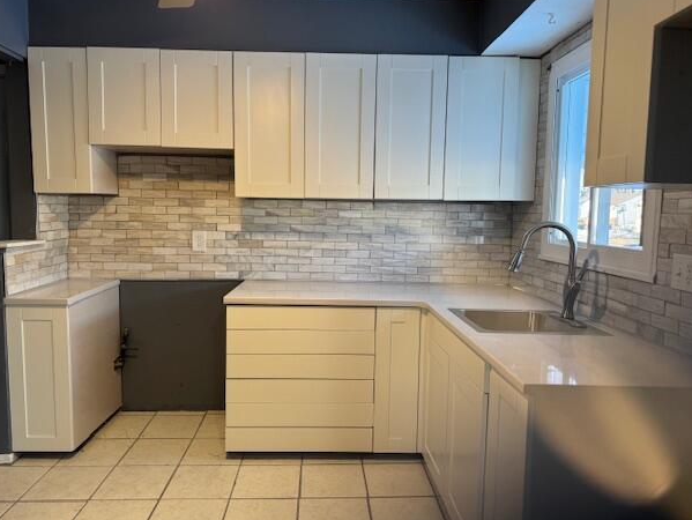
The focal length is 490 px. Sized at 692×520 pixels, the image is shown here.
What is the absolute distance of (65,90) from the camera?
8.39 feet

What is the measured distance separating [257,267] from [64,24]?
5.47 feet

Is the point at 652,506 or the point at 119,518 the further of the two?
the point at 119,518

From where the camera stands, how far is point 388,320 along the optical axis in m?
2.47

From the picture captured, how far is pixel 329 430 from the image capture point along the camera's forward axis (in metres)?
2.52

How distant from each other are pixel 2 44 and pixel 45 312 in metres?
1.32

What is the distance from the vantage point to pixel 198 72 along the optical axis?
2.59 metres

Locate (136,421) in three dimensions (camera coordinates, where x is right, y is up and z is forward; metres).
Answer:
(-1.24, -0.95, 2.91)

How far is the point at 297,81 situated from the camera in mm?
2606

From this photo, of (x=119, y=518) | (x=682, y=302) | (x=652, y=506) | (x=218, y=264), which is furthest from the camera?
(x=218, y=264)

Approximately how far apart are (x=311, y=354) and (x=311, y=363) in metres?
0.05

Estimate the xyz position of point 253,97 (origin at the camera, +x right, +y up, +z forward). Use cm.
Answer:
(-49, 86, 260)

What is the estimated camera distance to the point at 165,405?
3.05 meters

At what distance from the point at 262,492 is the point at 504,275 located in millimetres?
1848

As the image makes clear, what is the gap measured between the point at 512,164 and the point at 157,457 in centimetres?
242

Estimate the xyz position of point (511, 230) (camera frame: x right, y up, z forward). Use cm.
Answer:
(101, 18, 303)

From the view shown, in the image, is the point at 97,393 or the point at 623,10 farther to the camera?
the point at 97,393

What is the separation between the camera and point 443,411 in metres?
2.14

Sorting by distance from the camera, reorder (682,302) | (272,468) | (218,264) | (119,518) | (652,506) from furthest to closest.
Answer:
1. (218,264)
2. (272,468)
3. (119,518)
4. (682,302)
5. (652,506)

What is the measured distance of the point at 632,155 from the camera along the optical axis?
1289 mm

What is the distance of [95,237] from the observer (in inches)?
117

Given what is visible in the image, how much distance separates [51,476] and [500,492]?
206cm
